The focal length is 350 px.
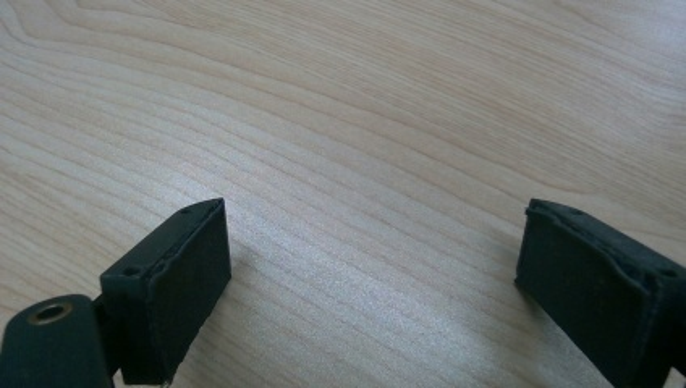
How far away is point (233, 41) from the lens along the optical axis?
147mm

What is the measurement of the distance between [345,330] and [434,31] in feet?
0.412

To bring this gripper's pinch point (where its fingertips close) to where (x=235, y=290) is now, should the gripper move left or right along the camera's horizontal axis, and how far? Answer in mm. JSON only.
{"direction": "left", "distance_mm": 40}

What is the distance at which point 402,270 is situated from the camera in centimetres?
10.3

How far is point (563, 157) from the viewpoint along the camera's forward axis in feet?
0.393

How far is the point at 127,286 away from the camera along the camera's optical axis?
0.187ft

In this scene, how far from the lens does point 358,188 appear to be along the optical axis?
0.116 metres

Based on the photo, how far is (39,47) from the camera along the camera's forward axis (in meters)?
0.147

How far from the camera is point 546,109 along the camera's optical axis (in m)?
0.130

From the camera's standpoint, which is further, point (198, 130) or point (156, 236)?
point (198, 130)

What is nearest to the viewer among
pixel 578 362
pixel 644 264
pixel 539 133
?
pixel 644 264

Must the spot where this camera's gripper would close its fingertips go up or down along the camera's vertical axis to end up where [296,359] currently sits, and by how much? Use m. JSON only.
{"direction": "down", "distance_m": 0.038}

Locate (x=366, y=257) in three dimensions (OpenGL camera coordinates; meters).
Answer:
(0.007, -0.019, -0.105)

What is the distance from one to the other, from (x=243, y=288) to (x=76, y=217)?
0.199ft

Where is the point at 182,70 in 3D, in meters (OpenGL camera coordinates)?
(-0.064, 0.049, -0.140)

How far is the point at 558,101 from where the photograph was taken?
0.430 ft

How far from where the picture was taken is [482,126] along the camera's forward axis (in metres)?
0.126

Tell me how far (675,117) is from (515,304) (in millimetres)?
98

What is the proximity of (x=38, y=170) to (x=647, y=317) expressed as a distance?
0.168m

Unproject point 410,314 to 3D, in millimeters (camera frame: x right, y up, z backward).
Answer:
(19, -34, -98)

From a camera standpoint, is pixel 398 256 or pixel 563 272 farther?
pixel 398 256

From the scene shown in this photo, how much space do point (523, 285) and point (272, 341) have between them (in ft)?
0.234

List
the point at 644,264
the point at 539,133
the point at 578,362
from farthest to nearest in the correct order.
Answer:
the point at 539,133 → the point at 578,362 → the point at 644,264

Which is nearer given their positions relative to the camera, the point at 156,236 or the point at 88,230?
the point at 156,236

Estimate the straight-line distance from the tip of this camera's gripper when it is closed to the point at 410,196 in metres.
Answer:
0.014

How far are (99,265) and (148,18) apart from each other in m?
0.112

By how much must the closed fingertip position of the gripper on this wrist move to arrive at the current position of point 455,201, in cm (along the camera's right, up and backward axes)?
(2.7, 0.4, 0.0)
